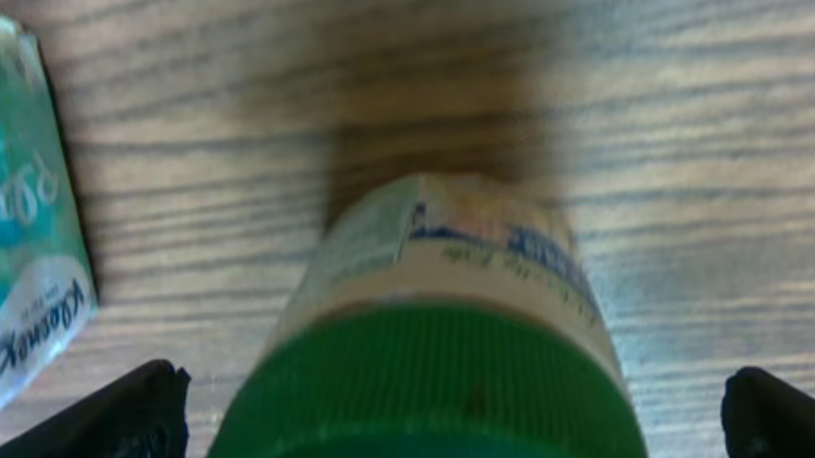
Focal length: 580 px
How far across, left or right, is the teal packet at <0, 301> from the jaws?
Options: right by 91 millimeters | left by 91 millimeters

left by 91 millimeters

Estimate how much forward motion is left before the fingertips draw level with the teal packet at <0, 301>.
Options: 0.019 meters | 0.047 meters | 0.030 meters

0.019 meters

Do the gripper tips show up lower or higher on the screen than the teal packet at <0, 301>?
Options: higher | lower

lower

